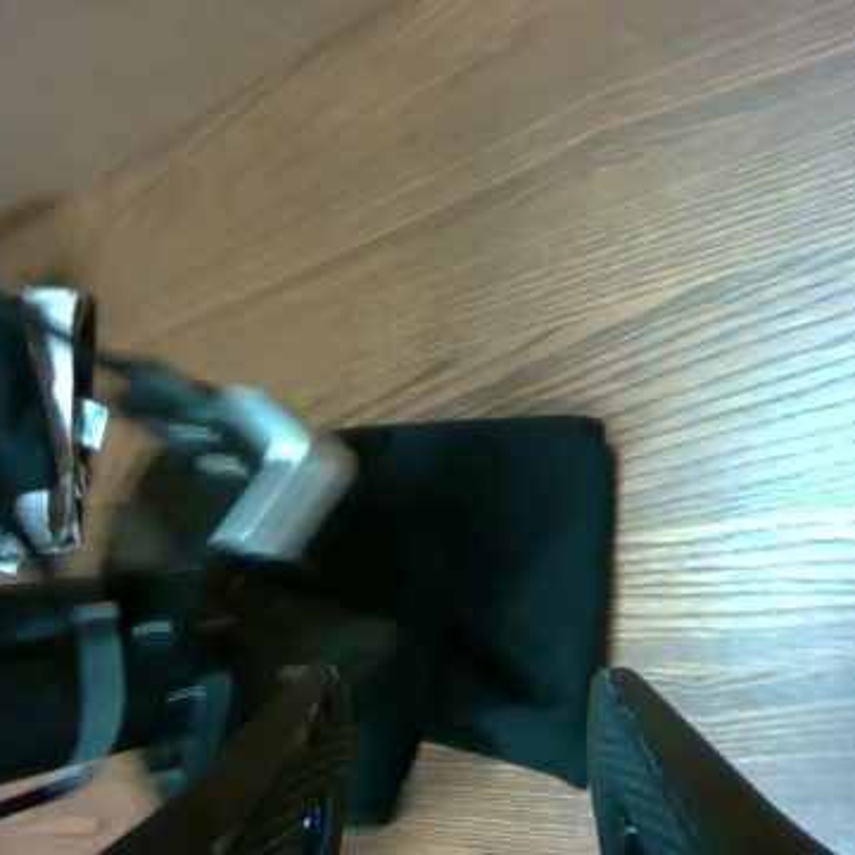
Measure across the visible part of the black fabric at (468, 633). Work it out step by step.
True span: about 18.6 cm
Opposite edges: (456, 424), (476, 752)
Span in pixels = sqrt((476 - 456)^2 + (752 - 424)^2) = 329 px
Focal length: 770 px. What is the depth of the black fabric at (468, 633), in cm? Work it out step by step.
Distance from the camera = focal length * true span / span in pixels = 770 * 18.6 / 329 = 43.5 cm
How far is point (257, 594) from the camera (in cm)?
25.7
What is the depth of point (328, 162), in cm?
53.8
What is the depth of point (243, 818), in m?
0.058
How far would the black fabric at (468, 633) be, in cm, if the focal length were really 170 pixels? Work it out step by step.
Distance from the camera = focal length * true span / span in pixels = 170 * 18.6 / 329 = 9.6 cm
